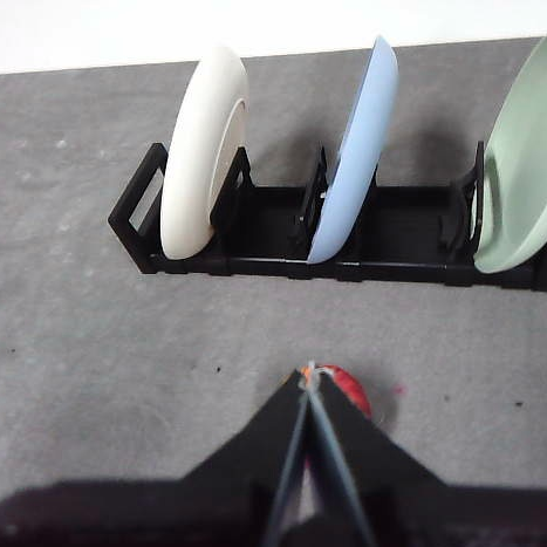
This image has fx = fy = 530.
closer to viewer the blue plate at pixel (353, 148) vs the pale green plate at pixel (542, 148):
the blue plate
est. length of the blue plate at pixel (353, 148):
170 millimeters
range to the yellow plate at pixel (204, 150):
410 millimeters
